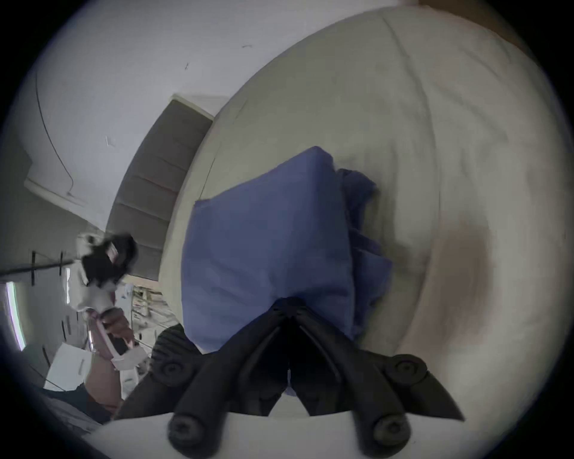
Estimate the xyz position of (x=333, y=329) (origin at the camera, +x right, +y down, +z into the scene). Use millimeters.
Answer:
(22, 47, 70)

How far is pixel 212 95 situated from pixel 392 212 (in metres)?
1.294

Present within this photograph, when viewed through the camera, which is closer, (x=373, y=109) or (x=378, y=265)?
(x=378, y=265)

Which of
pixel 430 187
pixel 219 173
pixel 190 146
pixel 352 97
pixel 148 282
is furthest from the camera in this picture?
pixel 190 146

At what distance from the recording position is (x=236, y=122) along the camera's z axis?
0.423 m

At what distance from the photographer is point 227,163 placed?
1.103ft

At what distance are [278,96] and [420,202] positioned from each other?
1.162 ft

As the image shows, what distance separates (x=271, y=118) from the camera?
263 millimetres

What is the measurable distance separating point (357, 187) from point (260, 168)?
0.153 m

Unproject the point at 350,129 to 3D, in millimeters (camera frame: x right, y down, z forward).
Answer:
(61, -97, 139)

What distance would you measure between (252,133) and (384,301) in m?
0.338

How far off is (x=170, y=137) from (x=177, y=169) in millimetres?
229

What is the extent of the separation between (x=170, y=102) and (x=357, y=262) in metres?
1.387

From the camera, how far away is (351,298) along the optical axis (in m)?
0.092

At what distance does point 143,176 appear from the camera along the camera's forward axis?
2.196ft

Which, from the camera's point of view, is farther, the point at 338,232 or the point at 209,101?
the point at 209,101

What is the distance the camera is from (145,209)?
680 millimetres

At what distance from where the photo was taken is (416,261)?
8.0 cm

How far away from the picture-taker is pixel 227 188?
0.940 ft

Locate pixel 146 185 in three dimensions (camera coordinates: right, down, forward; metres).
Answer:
(-0.752, -0.238, 0.685)

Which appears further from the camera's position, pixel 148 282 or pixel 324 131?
pixel 148 282

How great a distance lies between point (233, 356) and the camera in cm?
5.3

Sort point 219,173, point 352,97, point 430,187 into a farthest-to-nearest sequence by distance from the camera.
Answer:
point 219,173 → point 352,97 → point 430,187
